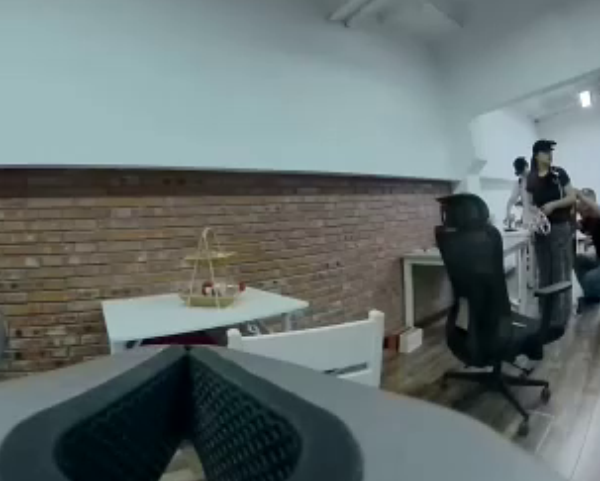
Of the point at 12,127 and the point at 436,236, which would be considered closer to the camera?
the point at 12,127

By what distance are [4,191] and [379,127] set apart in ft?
8.572

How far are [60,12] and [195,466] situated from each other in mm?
2390

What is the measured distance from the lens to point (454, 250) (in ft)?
5.226

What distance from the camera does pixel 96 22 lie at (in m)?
1.082

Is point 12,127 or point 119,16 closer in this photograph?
point 12,127

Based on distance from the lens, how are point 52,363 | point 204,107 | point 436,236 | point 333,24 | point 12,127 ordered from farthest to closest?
point 333,24 → point 436,236 → point 204,107 → point 52,363 → point 12,127

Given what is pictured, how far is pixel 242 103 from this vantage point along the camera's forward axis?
1.644 m

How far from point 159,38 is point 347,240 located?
72.51 inches

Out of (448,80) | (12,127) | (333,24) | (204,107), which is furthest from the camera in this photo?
(448,80)

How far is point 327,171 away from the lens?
2.046 metres

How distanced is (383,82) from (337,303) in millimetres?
1898

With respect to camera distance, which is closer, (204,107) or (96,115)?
(96,115)

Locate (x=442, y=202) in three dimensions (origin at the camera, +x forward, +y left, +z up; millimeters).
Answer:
(1611, -746, 179)

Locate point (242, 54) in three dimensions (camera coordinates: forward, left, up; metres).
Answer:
(1.660, 0.292, 1.158)

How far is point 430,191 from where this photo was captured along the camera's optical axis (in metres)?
3.129

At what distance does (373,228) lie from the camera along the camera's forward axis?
250.6 cm

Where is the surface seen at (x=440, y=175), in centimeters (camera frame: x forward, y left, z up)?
(304.9, -141.6, 60.8)

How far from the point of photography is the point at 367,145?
2329 mm

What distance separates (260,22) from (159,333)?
6.589ft

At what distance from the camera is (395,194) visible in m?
2.719

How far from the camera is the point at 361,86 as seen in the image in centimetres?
235.2

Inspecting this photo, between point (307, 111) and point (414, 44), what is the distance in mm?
2097
